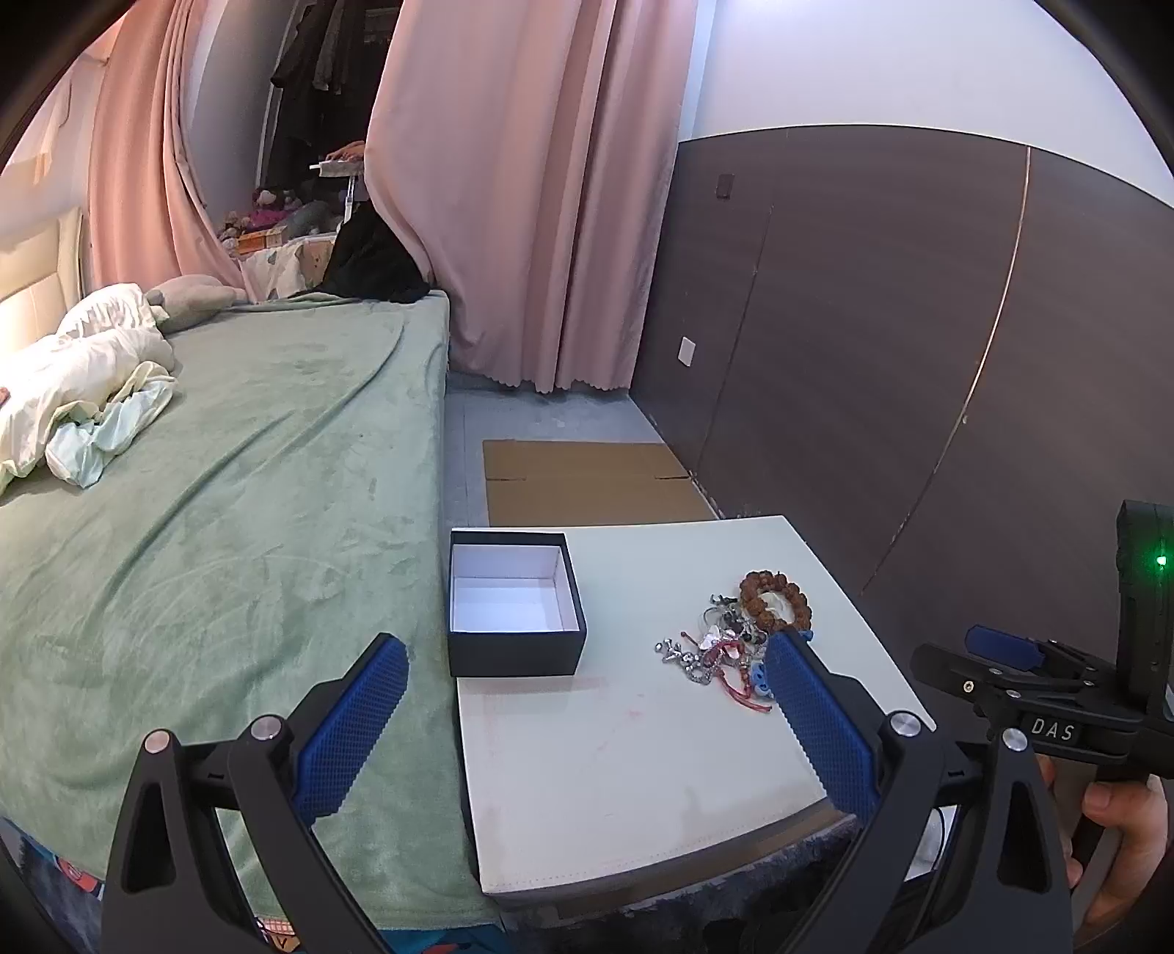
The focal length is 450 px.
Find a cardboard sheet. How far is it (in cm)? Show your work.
Pixel: (536, 481)
Edges: (486, 483), (692, 483)
Apparent size = 692 - 486 = 206 px
Physical size ≈ 67.6 cm
Distance from the camera = focal length * physical size / apparent size = 450 * 67.6 / 206 = 147.7 cm
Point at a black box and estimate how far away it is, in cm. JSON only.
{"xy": [515, 610], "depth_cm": 40.3}
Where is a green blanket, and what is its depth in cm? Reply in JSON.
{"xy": [234, 561], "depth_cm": 36.9}
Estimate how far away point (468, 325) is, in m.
1.624
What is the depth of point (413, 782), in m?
0.257
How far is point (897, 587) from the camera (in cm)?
73.0
